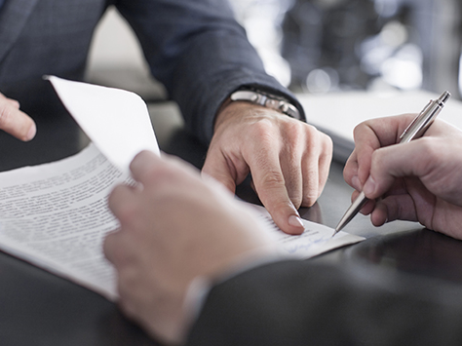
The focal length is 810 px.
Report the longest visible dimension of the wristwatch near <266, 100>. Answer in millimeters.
75
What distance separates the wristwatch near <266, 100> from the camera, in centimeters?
88.2
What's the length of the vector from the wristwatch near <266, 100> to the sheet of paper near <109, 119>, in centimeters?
28.7
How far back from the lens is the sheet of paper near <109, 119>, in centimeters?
61.7
